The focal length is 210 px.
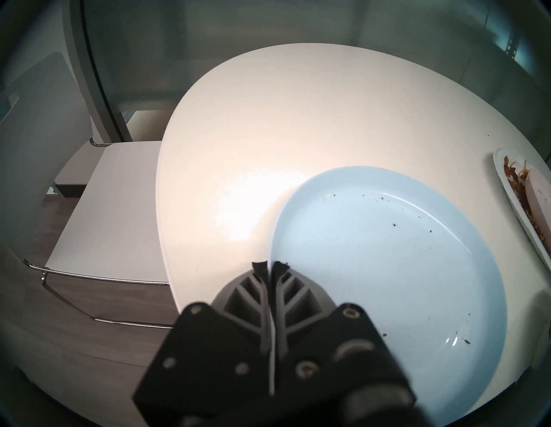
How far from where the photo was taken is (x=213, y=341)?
6.2 centimetres

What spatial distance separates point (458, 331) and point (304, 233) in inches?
5.08

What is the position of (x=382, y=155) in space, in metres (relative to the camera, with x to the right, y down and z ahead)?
(0.118, -0.062, 0.219)

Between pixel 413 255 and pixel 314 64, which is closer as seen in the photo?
pixel 413 255

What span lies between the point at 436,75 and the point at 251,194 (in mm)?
709

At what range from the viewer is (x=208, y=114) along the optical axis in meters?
0.226

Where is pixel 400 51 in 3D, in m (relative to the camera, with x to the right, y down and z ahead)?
(0.432, -0.549, 0.605)

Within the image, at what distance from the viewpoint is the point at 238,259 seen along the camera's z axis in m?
0.135

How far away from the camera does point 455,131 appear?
0.960 ft

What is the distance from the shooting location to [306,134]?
8.81 inches

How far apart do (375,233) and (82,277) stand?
54.8cm

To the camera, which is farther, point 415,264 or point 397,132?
point 397,132

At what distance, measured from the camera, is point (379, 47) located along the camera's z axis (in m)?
0.600

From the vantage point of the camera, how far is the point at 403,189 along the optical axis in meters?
0.180

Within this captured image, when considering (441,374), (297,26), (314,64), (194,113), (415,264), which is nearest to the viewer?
(441,374)

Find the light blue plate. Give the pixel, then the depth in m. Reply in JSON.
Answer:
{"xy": [387, 268], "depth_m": 0.143}

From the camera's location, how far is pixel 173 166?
0.176 metres

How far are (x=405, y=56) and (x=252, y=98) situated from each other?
721 millimetres
